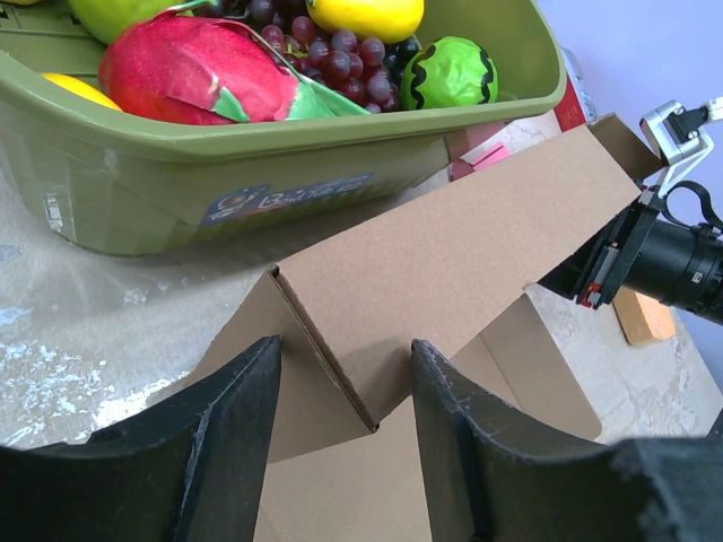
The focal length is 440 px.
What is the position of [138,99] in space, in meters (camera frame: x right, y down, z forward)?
(-0.126, -0.095, 0.238)

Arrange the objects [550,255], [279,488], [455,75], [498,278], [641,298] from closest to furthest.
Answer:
1. [498,278]
2. [550,255]
3. [279,488]
4. [455,75]
5. [641,298]

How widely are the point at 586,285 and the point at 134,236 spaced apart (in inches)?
12.14

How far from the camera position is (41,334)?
24.8 cm

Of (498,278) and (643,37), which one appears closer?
(498,278)

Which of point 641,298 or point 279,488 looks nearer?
point 279,488

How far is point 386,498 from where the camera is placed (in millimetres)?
320

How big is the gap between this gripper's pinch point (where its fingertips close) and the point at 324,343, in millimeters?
12

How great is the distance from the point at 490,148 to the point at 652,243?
275 millimetres

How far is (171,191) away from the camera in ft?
0.638

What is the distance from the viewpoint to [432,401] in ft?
0.334

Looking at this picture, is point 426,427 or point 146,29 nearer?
point 426,427

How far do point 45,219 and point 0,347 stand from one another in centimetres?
7.3

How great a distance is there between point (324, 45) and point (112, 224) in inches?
8.38

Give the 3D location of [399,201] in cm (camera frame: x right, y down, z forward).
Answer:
(3.0, -7.2, 43.3)

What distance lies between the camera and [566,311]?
51.7 cm

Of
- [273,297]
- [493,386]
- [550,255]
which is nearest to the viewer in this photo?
[273,297]

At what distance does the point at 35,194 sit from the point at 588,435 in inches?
18.16

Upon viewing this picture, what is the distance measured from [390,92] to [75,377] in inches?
11.66

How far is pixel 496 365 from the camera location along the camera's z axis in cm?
42.7

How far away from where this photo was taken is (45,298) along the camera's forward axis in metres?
0.254

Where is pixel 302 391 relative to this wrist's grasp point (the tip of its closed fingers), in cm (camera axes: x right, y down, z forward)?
(-1.5, 1.6, 0.5)

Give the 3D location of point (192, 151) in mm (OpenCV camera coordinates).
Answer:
(-62, -43, 154)

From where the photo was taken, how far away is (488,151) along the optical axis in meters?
0.503

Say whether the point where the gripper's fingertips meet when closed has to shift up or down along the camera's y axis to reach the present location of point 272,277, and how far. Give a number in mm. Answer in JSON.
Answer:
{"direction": "up", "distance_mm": 24}

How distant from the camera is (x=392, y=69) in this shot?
389 mm

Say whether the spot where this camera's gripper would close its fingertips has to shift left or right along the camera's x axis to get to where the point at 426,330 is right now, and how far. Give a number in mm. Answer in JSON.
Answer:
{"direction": "right", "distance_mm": 29}
